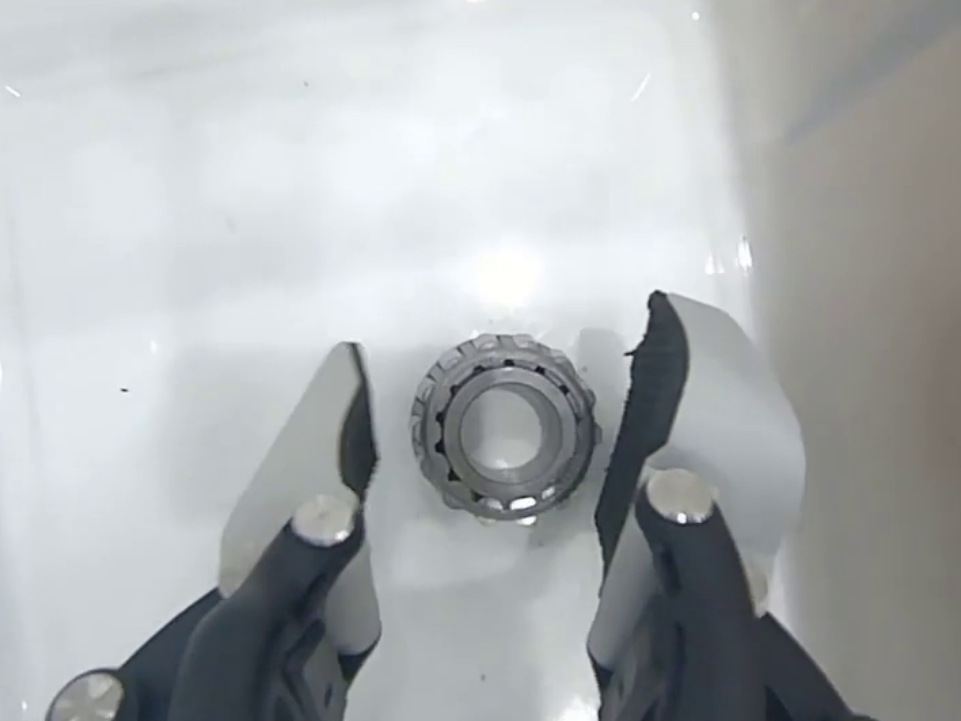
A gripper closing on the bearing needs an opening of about 3.5 centimeters.
